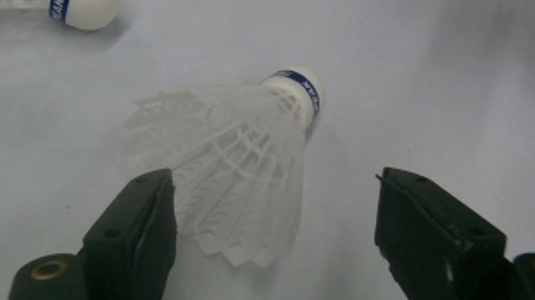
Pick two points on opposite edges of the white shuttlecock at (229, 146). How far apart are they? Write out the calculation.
True span ≈ 7.4 cm
Opposite edges: (218, 86), (251, 258)
Span in the image = √((251 - 218)² + (258 - 86)²) = 175 px
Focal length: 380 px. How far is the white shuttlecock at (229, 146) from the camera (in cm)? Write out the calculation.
Distance from the camera = focal length · true span / span in the image = 380 · 7.4 / 175 = 16.1 cm
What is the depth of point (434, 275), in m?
0.076
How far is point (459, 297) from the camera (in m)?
0.071
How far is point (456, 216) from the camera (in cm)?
7.6
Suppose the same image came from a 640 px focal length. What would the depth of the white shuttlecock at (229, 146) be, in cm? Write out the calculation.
Distance from the camera = focal length · true span / span in the image = 640 · 7.4 / 175 = 27.1 cm
